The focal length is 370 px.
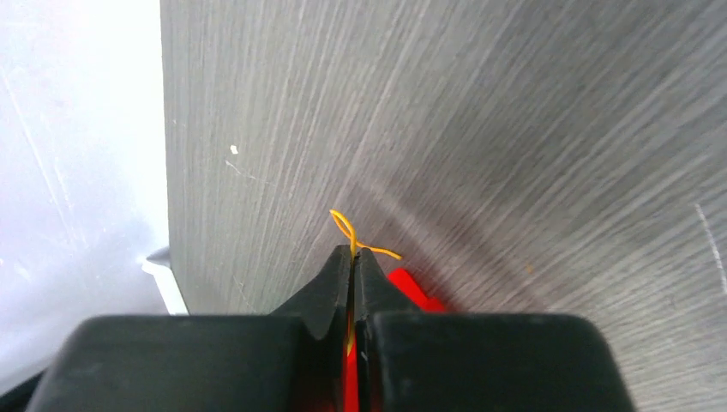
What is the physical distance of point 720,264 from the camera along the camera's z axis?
102mm

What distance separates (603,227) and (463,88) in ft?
0.218

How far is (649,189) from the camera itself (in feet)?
0.350

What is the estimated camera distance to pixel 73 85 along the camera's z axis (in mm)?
291

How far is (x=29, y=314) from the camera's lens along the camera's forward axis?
0.454 meters

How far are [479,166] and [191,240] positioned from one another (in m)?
0.370

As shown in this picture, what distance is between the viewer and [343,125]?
0.599 ft

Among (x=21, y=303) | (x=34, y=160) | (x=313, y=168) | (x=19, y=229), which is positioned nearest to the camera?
(x=313, y=168)

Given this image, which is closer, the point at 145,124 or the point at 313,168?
the point at 313,168

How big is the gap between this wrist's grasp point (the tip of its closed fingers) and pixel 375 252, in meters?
0.055

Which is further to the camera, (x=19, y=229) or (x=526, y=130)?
(x=19, y=229)

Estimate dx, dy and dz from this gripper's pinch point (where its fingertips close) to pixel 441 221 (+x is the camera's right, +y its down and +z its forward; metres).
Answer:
(0.040, -0.013, 0.014)

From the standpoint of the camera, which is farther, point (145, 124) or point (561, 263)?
point (145, 124)

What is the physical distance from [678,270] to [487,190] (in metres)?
0.062

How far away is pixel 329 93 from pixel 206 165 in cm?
17.6

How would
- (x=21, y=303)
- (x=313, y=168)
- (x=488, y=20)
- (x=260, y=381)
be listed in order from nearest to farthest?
(x=260, y=381)
(x=488, y=20)
(x=313, y=168)
(x=21, y=303)

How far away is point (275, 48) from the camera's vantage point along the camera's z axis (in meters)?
0.195

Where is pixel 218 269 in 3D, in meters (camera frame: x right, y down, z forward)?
(-0.151, 0.063, 0.396)

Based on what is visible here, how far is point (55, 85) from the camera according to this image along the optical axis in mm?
283

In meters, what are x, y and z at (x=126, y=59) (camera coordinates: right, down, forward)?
(-0.192, -0.125, 0.303)

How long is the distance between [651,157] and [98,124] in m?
0.394

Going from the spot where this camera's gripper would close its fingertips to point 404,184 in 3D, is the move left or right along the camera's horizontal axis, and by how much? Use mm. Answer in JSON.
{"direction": "right", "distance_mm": 24}

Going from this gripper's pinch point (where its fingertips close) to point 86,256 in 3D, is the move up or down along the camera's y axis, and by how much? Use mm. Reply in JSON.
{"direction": "down", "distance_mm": 37}

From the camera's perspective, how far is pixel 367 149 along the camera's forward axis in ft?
0.583

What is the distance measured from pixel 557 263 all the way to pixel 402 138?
0.078 meters

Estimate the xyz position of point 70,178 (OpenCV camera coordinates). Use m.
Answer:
(-0.276, -0.030, 0.351)

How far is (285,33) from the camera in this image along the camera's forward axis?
0.185 meters
